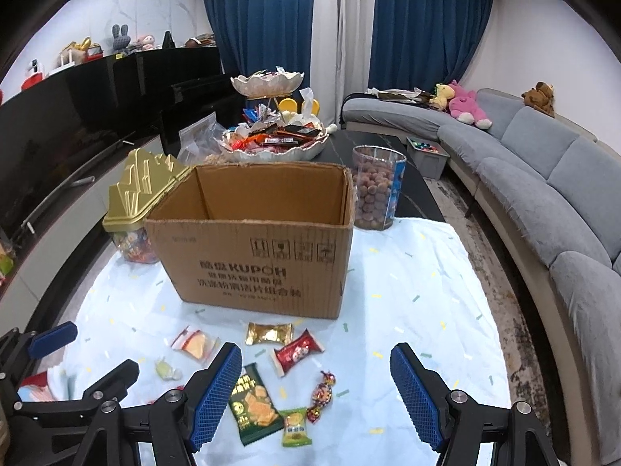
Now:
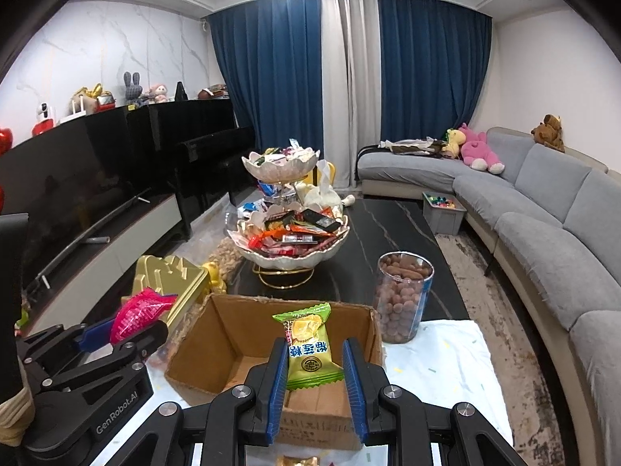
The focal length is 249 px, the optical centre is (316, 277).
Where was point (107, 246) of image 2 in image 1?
[92, 185]
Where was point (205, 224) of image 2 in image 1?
[192, 135]
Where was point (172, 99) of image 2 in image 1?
[159, 47]
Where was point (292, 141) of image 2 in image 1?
[279, 68]
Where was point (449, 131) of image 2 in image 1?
[439, 85]
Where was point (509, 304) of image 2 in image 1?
[489, 245]
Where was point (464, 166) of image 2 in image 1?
[450, 118]
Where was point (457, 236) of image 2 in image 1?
[439, 181]
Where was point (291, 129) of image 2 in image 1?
hidden
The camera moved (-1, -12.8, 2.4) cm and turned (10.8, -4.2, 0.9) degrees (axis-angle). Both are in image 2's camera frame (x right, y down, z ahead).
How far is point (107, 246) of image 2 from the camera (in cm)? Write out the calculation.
Match in image 1: (92, 185)
Lens distortion: too large to triangulate
Depth by eye ~ 96.3 cm
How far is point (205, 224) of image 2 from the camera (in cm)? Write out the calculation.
Match in image 1: (192, 135)
Lens distortion: too large to triangulate
Depth by eye ~ 56.6 cm
